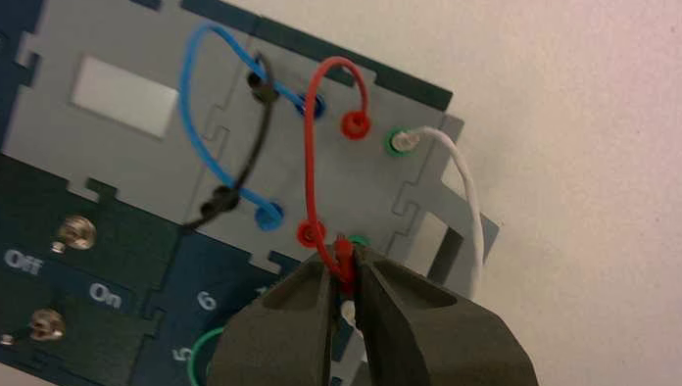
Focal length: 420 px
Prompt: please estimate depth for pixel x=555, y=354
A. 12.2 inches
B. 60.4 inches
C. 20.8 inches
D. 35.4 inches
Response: A.

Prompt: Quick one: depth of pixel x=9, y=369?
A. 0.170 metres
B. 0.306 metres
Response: B.

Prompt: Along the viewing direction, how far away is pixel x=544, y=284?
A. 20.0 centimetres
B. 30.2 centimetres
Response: B.

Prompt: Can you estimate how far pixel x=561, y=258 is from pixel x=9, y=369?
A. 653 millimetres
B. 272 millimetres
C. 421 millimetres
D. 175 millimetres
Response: C.

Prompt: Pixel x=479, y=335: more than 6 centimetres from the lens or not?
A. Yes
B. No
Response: A.

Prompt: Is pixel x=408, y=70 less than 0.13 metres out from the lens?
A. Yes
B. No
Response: B.

